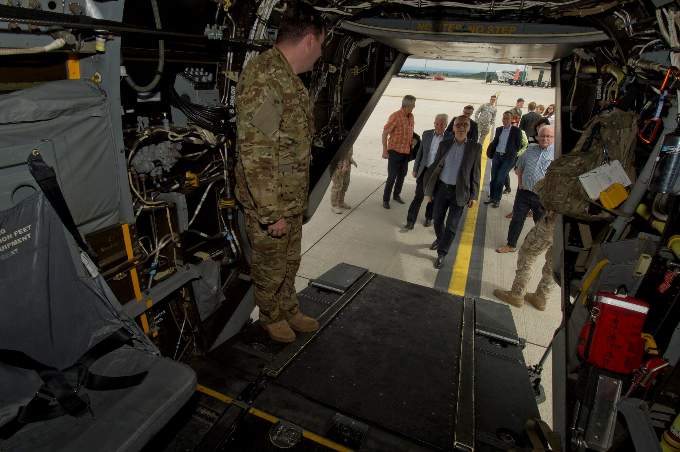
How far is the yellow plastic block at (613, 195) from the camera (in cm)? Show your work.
Edges: (602, 204), (625, 188)
Physical span: about 17.6 cm
Apparent span = sqrt((625 - 602)^2 + (204 - 188)^2) = 28 px
Focal length: about 360 px
Distance = focal length * physical span / apparent span = 360 * 17.6 / 28 = 226.3 cm
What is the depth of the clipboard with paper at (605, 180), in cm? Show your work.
Edges: (584, 189), (624, 170)
Physical span: about 28.8 cm
Apparent span = sqrt((624 - 584)^2 + (189 - 170)^2) = 44 px
Distance = focal length * physical span / apparent span = 360 * 28.8 / 44 = 235.6 cm
